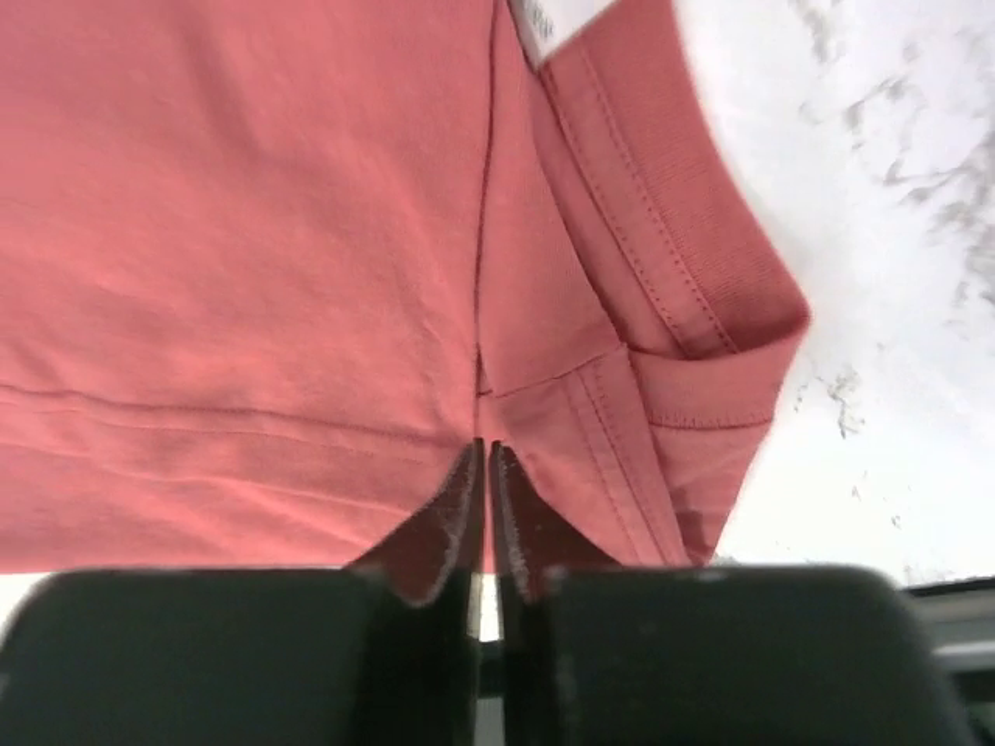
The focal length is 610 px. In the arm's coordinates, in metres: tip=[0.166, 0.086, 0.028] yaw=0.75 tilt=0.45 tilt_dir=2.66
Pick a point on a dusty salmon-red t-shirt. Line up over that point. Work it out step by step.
Dusty salmon-red t-shirt: at (319, 244)
Spot straight below the gripper: (493, 437)
Error right in the picture ≈ -0.046 m
Error up in the picture ≈ 0.047 m
Picture right, in the arm's axes = (cos(yaw), sin(yaw)) = (cos(0.75), sin(0.75)) = (0.732, 0.682)
Picture up, in the arm's axes = (-sin(yaw), cos(yaw)) = (-0.682, 0.732)
Move = error right × picture right + error up × picture up = -0.046 × (0.732, 0.682) + 0.047 × (-0.682, 0.732) = (-0.066, 0.003) m
Target = tip + move = (0.166, 0.086) + (-0.066, 0.003) = (0.100, 0.089) m
Distance to move = √((-0.066)² + 0.003²) = 0.066 m
Already lined up (within 0.02 m)? 0.066 ≥ 0.02, so no
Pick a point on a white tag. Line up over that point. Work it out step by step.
White tag: at (548, 22)
Spot straight below the gripper: (493, 437)
Error right in the picture ≈ 0.010 m
Error up in the picture ≈ 0.094 m
Picture right, in the arm's axes = (cos(yaw), sin(yaw)) = (cos(0.75), sin(0.75)) = (0.732, 0.682)
Picture up, in the arm's axes = (-sin(yaw), cos(yaw)) = (-0.682, 0.732)
Move = error right × picture right + error up × picture up = 0.010 × (0.732, 0.682) + 0.094 × (-0.682, 0.732) = (-0.057, 0.076) m
Target = tip + move = (0.166, 0.086) + (-0.057, 0.076) = (0.109, 0.162) m
Distance to move = √((-0.057)² + 0.076²) = 0.095 m
Already lined up (within 0.02 m)? 0.095 ≥ 0.02, so no
